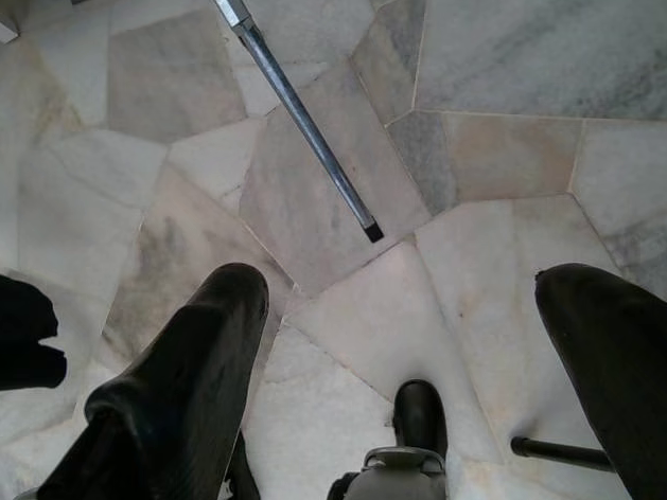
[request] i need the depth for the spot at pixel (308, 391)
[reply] It's roughly 66.5 cm from the lens.
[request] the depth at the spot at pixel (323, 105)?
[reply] The spot at pixel (323, 105) sits about 72.8 cm away.
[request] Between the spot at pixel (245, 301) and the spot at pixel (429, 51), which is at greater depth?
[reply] the spot at pixel (429, 51)
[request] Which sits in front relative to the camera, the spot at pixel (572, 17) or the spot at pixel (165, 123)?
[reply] Looks like the spot at pixel (572, 17).
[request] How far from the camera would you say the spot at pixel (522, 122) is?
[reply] Roughly 65.6 cm.
